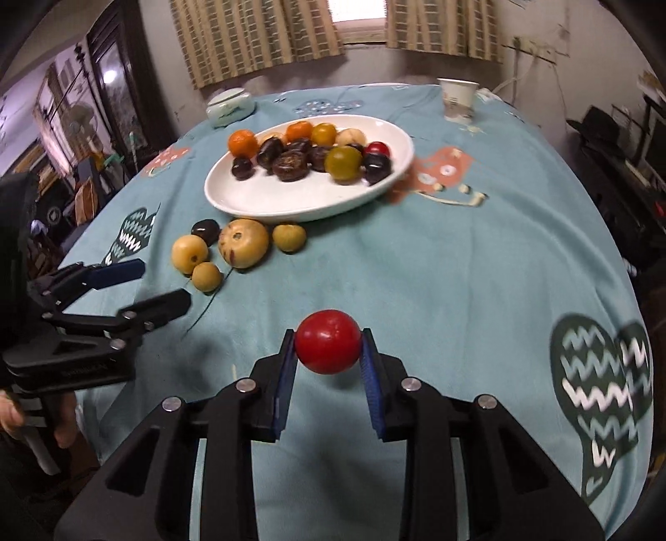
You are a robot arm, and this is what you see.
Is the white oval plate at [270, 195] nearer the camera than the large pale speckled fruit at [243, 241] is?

no

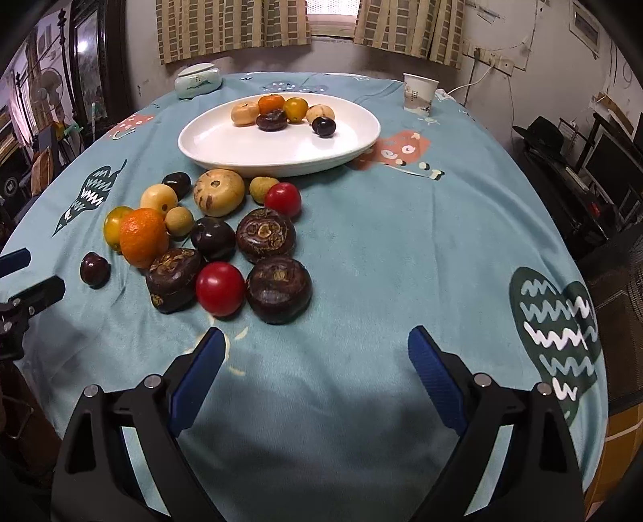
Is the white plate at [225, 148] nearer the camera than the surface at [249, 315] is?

no

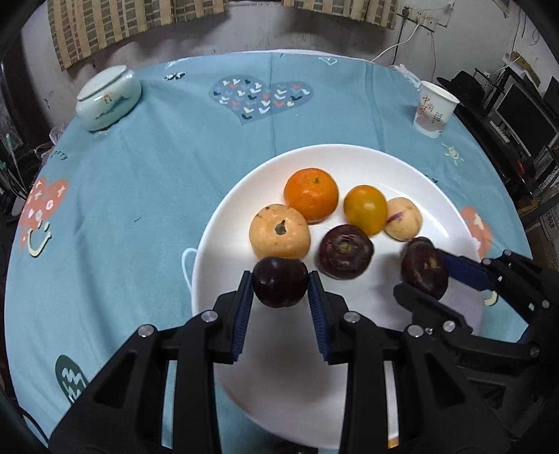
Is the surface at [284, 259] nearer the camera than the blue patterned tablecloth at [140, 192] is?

yes

